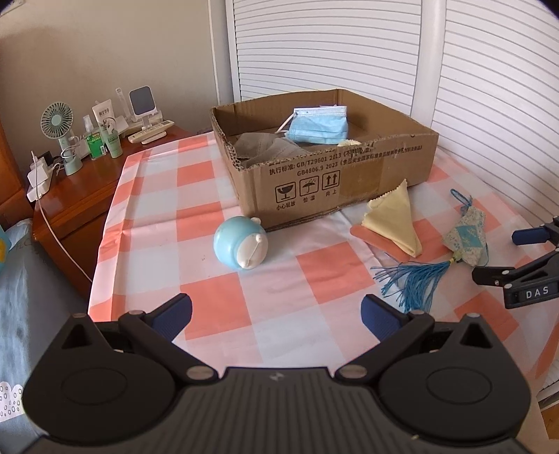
more distant of the blue face mask near (323, 125) / the cardboard box near (297, 189) ... The blue face mask
estimated width of the blue round toy near (239, 240) ... 45mm
